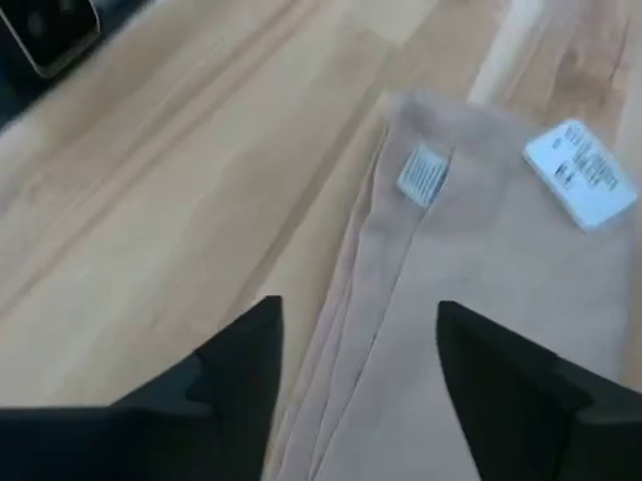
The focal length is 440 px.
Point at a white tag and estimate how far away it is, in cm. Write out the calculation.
Pixel: (570, 159)
Edge pixels: (549, 131), (614, 214)
Span in the image = sqrt((614 - 549)^2 + (214 - 131)^2) = 105 px
Actual span: about 5.5 cm
Distance = focal length * actual span / span in the image = 440 * 5.5 / 105 = 23.0 cm
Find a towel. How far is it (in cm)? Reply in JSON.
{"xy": [490, 251], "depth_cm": 20.7}
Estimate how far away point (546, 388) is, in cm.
6.5
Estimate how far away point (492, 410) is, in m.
0.08
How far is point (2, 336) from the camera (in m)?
0.16
